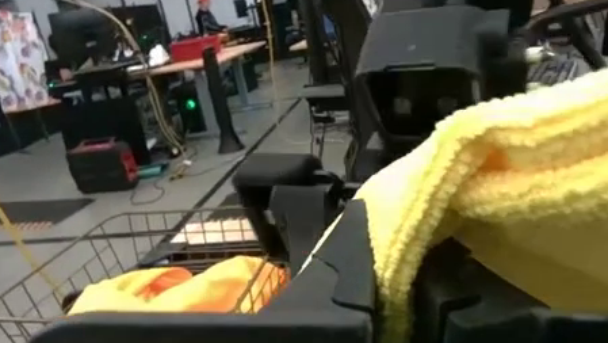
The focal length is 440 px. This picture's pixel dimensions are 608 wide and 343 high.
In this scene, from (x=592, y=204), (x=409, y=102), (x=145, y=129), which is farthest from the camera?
(x=145, y=129)

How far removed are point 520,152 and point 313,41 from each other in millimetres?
1135

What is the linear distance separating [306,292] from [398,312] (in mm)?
19

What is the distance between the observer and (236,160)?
3948 millimetres

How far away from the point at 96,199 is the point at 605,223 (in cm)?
398.7

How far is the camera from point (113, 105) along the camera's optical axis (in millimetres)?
4062

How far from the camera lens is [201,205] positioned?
10.419 feet

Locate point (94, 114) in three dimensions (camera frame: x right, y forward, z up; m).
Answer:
(-1.886, 4.083, 0.518)

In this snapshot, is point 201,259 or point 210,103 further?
point 210,103

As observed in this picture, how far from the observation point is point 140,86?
4355 millimetres

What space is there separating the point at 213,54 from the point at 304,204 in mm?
4252

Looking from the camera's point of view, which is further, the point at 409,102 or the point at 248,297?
the point at 248,297

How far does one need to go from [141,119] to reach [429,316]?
4.346 m

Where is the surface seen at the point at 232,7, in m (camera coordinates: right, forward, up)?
(-0.867, 5.333, 1.996)

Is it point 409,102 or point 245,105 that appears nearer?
point 409,102

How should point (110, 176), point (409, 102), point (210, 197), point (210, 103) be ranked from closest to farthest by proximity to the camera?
point (409, 102), point (210, 197), point (110, 176), point (210, 103)

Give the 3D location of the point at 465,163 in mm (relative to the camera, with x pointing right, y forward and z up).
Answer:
(28, 74, 1)

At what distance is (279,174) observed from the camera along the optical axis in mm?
205

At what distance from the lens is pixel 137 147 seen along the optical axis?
4.147 metres

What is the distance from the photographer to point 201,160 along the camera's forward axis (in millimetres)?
4125

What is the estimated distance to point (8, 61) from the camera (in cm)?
525.9

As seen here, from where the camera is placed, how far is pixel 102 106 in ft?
13.327

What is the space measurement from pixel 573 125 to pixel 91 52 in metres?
4.606
